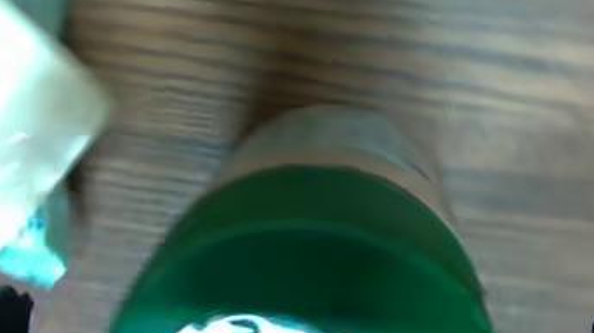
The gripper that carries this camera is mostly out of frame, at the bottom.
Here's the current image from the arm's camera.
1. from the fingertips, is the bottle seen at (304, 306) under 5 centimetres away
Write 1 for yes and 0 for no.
1
